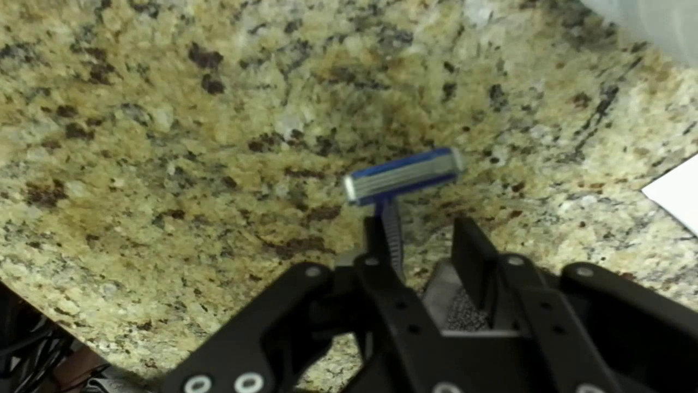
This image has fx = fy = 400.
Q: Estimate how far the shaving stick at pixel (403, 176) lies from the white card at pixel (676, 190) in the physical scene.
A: 12.4 centimetres
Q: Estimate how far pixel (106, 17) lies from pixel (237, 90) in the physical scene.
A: 5.4 centimetres
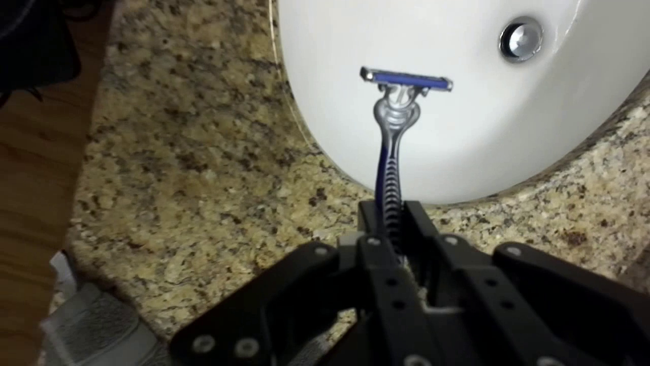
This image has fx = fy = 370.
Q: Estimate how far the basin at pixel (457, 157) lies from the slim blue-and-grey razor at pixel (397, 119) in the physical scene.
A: 30.0 centimetres
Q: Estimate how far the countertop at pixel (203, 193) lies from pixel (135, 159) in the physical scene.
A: 6.4 centimetres
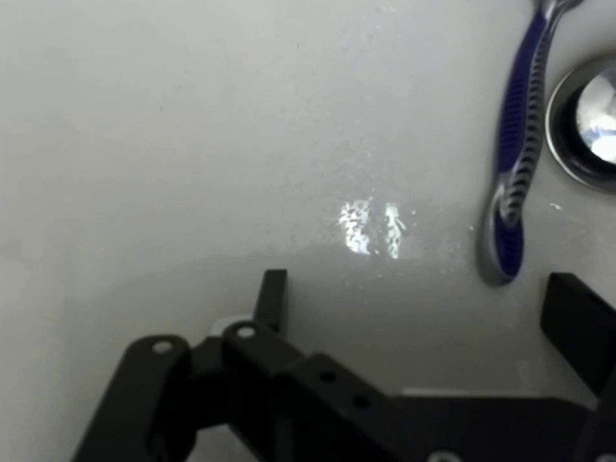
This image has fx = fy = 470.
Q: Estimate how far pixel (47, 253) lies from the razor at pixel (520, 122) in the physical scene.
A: 17.2 centimetres
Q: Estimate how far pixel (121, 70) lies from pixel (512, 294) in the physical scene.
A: 16.5 centimetres
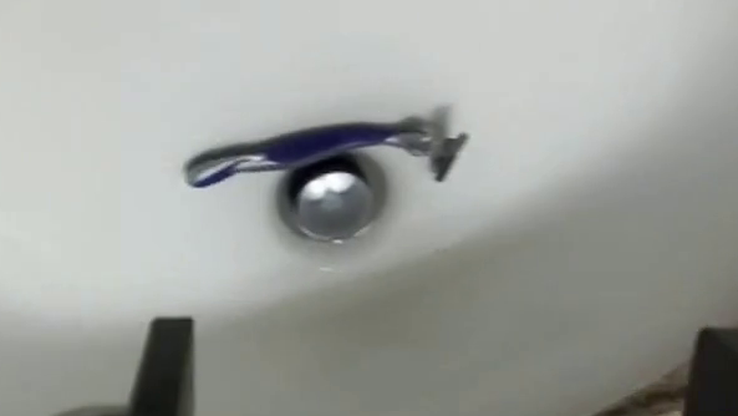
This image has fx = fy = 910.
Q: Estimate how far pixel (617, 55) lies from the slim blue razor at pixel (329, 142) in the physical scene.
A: 13.5 centimetres
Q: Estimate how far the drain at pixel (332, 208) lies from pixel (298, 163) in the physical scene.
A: 3.5 centimetres
